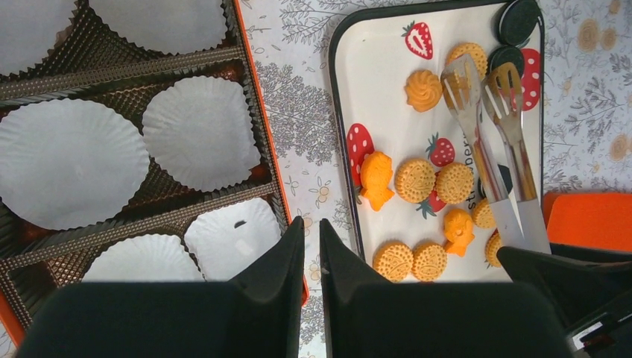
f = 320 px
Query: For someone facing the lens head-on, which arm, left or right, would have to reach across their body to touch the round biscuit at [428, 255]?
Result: right
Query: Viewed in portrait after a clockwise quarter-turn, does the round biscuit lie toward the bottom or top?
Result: bottom
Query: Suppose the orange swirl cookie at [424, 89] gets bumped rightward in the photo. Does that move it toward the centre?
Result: no
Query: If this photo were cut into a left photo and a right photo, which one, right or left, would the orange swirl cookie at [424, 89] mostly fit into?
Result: right
